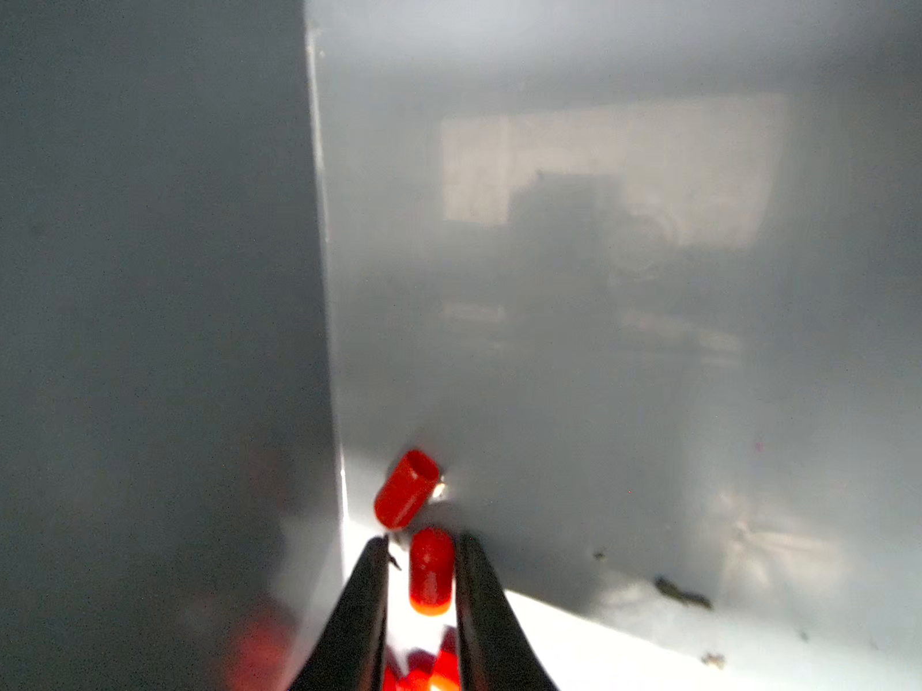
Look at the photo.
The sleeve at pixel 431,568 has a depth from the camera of 9 centimetres.
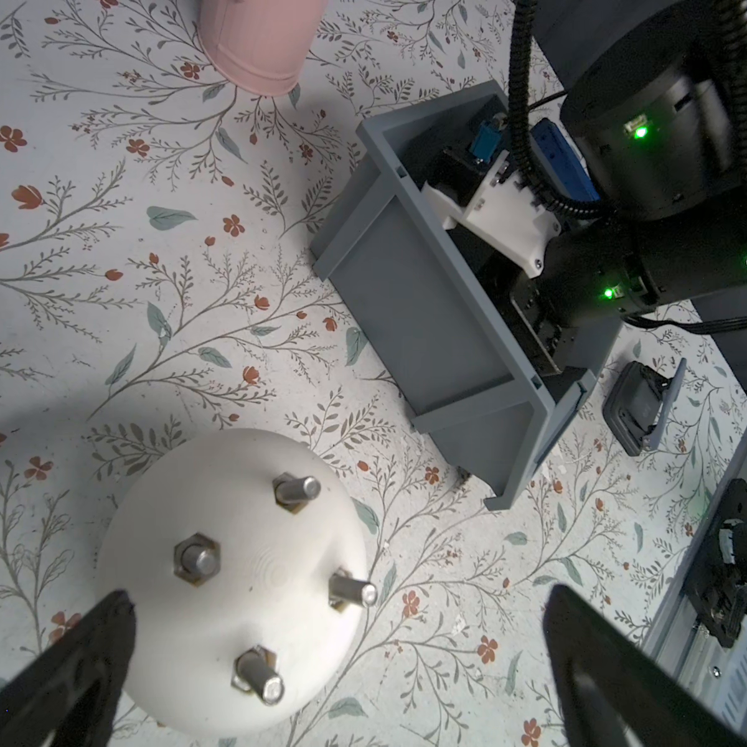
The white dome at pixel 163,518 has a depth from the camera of 15 centimetres.
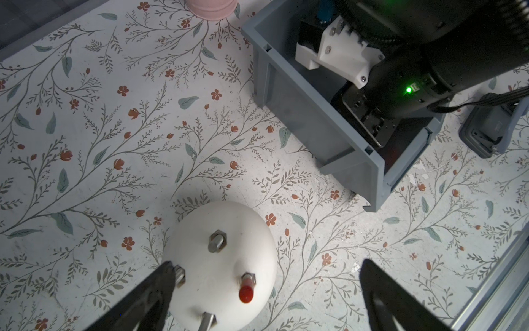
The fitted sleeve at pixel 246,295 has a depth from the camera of 13 centimetres.
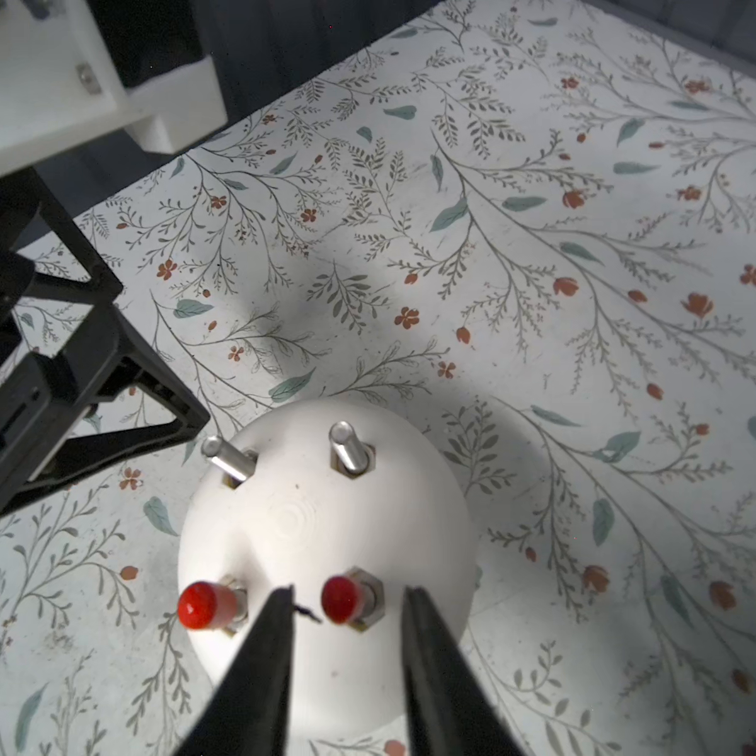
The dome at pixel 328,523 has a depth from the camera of 13 centimetres.
